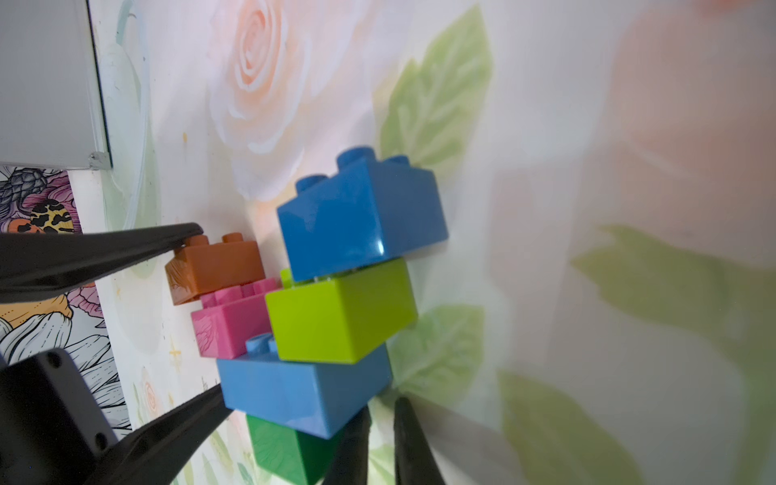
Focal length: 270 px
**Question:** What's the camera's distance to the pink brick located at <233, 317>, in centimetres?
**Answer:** 11.2 centimetres

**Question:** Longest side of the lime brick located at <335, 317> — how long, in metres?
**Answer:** 0.048 metres

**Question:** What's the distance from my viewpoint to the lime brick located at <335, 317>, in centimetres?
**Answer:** 7.5 centimetres

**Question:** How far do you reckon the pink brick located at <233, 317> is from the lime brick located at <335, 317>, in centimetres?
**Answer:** 6.2 centimetres

